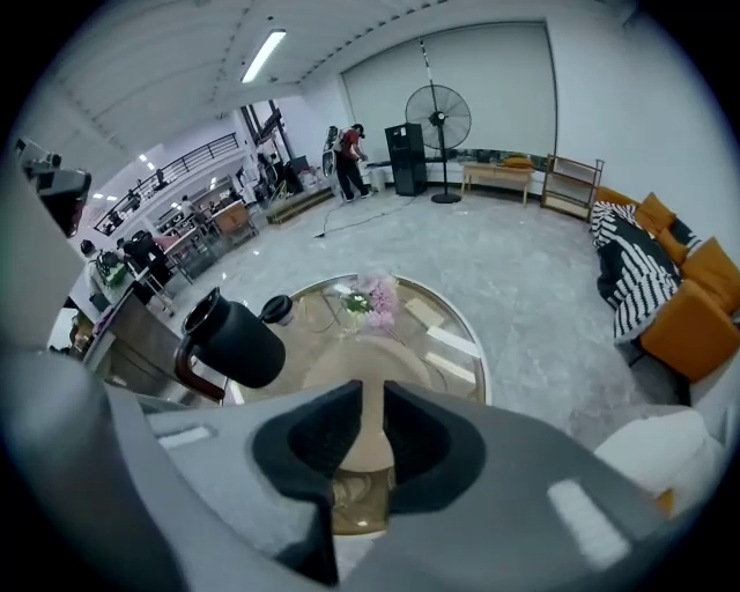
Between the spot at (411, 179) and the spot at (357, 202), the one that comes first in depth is the spot at (411, 179).
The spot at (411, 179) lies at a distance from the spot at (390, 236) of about 140 cm.
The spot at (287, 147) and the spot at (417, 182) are 500 cm apart.
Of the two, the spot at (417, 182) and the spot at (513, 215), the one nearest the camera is the spot at (513, 215).
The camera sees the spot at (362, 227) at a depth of 199 cm.
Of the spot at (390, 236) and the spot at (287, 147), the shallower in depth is the spot at (390, 236).
